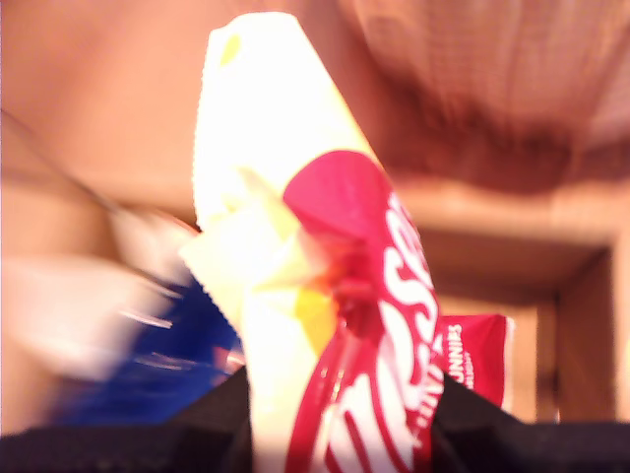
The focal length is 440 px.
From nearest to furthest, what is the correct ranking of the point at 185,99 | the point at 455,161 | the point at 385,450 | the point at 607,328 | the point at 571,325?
the point at 385,450, the point at 607,328, the point at 571,325, the point at 455,161, the point at 185,99

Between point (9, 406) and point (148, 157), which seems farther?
point (148, 157)

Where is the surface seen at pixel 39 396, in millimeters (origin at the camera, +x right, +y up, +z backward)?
(-108, -59, -172)

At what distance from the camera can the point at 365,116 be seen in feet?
0.81

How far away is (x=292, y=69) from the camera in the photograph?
0.09 metres

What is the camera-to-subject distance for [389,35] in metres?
0.20

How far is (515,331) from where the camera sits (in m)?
0.20

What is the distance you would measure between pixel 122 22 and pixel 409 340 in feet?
1.08

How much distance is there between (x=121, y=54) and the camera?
0.30 metres

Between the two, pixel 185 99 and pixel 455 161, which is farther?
pixel 185 99

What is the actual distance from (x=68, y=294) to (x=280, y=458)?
146 millimetres

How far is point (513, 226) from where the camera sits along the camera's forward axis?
0.496ft

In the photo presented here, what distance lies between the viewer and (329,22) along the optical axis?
272 millimetres

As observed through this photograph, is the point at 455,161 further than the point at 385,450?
Yes

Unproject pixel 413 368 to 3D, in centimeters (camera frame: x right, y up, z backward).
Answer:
(1.5, -2.0, -7.2)

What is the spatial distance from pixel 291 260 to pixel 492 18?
0.13m

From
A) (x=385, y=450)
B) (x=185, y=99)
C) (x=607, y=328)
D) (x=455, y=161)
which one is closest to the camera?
(x=385, y=450)

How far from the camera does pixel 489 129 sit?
221mm

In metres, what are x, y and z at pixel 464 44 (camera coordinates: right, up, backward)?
(0.054, 0.074, -0.169)

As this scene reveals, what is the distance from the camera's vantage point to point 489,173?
0.734 feet

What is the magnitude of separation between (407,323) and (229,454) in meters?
0.04

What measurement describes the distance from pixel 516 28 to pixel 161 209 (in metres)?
0.15
